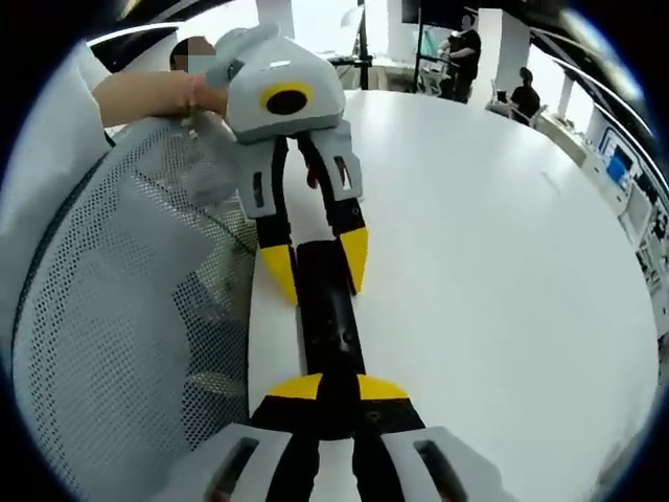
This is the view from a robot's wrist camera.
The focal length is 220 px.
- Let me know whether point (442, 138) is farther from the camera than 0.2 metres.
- yes
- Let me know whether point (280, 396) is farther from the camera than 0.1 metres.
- no
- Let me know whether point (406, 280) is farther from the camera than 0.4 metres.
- no
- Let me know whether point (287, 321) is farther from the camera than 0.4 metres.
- no
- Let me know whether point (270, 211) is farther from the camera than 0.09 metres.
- yes
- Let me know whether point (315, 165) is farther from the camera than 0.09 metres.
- yes
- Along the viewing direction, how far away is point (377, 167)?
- 0.269 metres
